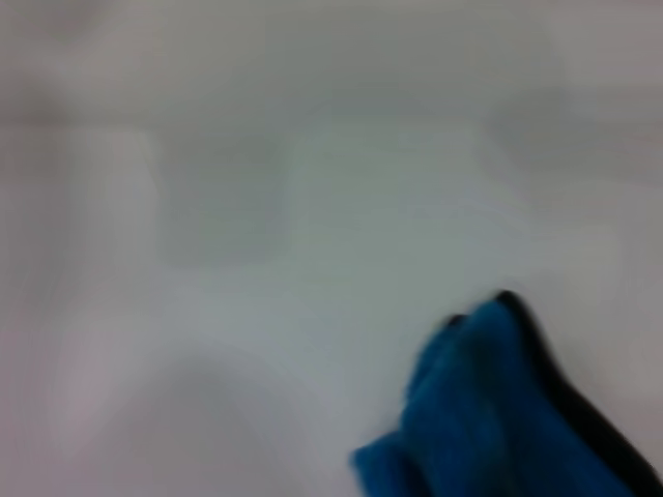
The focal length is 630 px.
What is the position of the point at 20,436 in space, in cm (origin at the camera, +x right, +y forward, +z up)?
(-12.2, 24.2, -7.1)

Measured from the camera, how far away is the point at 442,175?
24.8cm

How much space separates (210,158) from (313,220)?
0.05 metres

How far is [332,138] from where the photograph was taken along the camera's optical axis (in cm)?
25.5

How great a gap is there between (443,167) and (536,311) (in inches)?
2.59

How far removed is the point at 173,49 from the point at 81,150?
0.06 meters

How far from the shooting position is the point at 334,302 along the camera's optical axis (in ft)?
0.80

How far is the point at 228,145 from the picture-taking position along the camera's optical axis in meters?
0.26

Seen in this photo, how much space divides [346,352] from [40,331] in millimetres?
121

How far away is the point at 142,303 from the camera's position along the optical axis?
9.90 inches

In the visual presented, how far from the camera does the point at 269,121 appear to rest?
0.26 m

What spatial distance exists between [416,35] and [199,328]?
0.494 ft

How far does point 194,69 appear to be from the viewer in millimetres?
266

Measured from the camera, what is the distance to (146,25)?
271 mm

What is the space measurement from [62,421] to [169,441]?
0.04m

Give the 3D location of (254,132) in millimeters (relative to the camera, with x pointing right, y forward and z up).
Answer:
(-35, 259, 49)

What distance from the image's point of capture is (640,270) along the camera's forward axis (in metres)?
0.24

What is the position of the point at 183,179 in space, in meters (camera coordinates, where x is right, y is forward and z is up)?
(-0.063, 0.256, 0.029)
